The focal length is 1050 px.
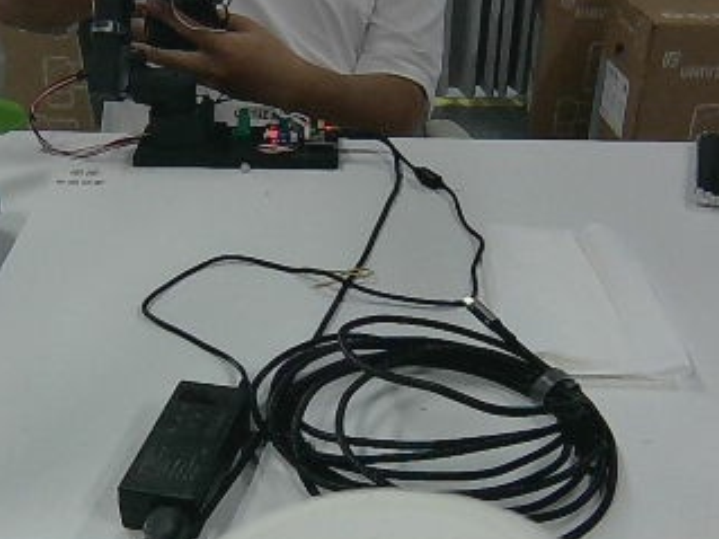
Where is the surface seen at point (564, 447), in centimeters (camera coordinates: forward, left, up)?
(62.3, -12.2, -10.6)

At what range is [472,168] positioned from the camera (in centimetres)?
102.3

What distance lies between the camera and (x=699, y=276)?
2.729 ft

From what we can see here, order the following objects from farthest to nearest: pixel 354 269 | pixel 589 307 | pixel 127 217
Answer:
pixel 127 217, pixel 354 269, pixel 589 307

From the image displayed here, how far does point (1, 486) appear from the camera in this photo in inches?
23.21

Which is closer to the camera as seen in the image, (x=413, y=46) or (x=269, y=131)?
(x=269, y=131)

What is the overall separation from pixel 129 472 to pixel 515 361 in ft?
0.880

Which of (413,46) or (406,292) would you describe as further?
(413,46)

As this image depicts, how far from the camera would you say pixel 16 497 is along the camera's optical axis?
580 mm

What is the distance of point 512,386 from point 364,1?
82.0 cm

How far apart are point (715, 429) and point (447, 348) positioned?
0.578 feet

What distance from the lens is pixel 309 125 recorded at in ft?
3.445

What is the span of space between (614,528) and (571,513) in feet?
0.080

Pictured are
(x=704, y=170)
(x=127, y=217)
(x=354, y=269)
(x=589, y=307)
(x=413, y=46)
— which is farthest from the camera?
(x=413, y=46)

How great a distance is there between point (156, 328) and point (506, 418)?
0.259 m

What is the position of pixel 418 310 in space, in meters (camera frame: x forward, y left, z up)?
(0.780, -0.043, -0.030)

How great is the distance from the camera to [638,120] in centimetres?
258.0

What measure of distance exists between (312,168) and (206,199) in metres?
0.119

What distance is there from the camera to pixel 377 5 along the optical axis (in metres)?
1.398

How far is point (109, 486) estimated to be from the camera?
0.593 metres

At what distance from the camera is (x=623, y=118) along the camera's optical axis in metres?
2.659

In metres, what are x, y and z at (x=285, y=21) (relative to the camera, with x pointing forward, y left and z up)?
(1.351, 0.095, 0.312)
